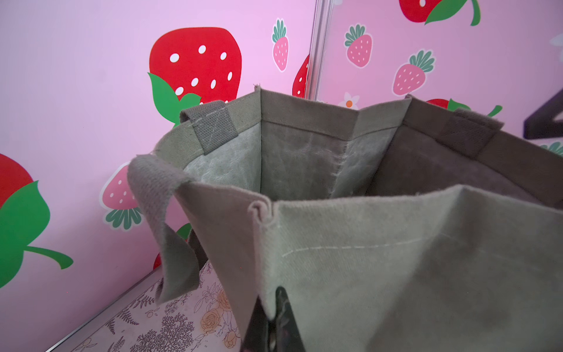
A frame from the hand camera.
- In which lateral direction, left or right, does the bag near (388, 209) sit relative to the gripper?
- right
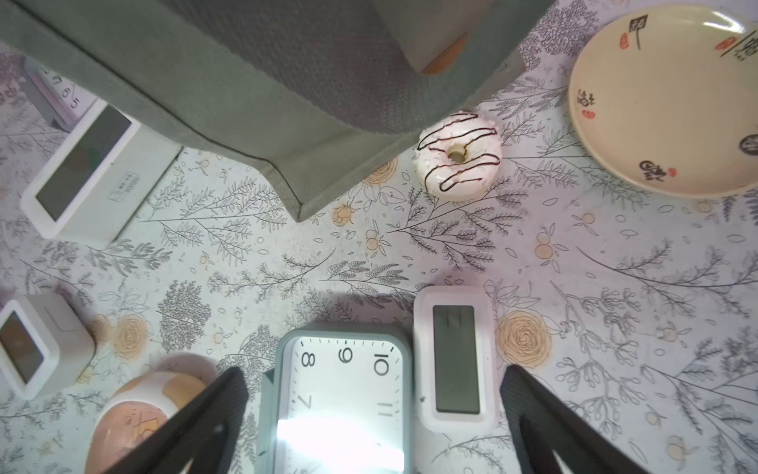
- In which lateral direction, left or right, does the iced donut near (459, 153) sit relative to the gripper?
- right
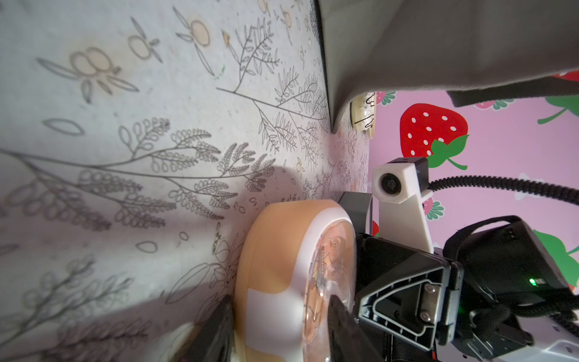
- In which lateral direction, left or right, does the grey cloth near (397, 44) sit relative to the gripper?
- right
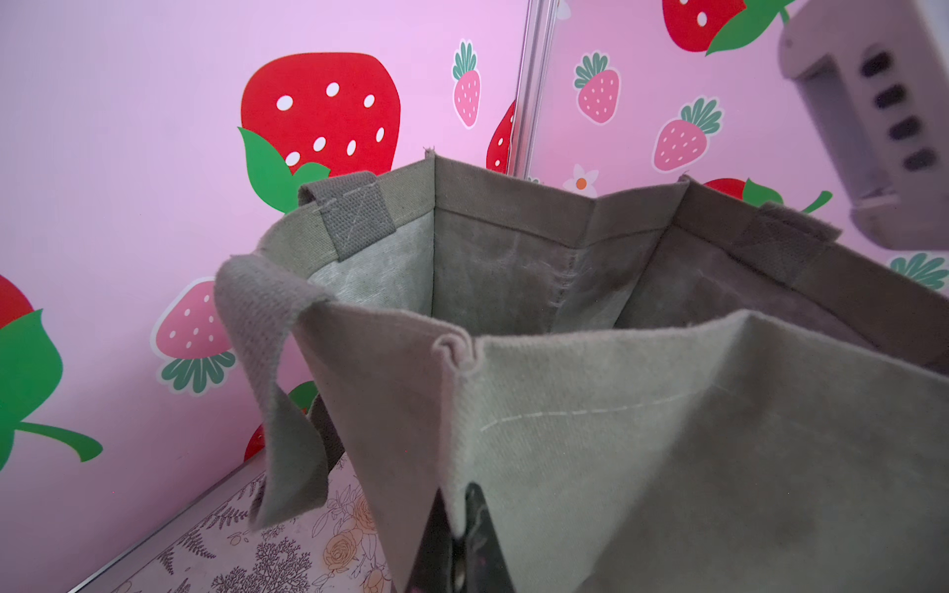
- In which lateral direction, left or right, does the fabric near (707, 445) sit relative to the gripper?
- right
